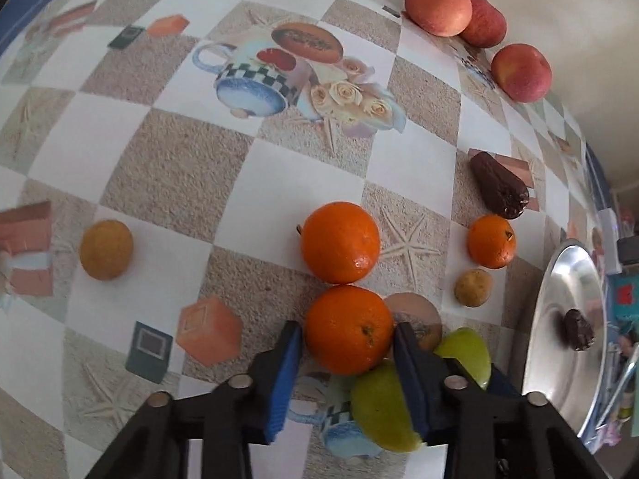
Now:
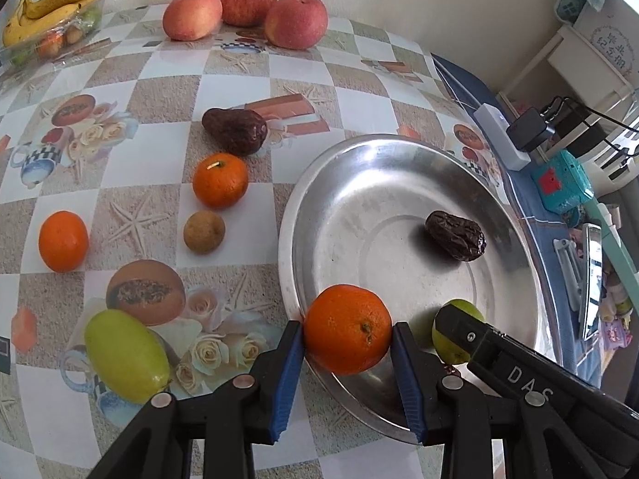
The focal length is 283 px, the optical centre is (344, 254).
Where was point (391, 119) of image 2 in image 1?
[565, 211]
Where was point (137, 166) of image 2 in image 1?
[410, 175]
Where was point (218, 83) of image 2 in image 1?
[475, 115]
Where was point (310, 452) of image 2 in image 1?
hidden
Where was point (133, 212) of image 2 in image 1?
[407, 233]
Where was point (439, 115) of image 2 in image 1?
[587, 215]
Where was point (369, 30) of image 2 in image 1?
[552, 97]
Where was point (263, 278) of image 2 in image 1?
[489, 335]
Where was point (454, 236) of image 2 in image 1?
[580, 333]
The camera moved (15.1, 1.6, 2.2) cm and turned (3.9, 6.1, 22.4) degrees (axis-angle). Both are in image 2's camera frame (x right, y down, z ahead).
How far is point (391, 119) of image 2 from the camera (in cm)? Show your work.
In image 1: (565, 211)
Lens distortion: too large to triangulate
Depth: about 26.5 cm
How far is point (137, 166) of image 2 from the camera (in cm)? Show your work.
In image 1: (410, 175)
Lens distortion: too large to triangulate
Depth: about 15.4 cm
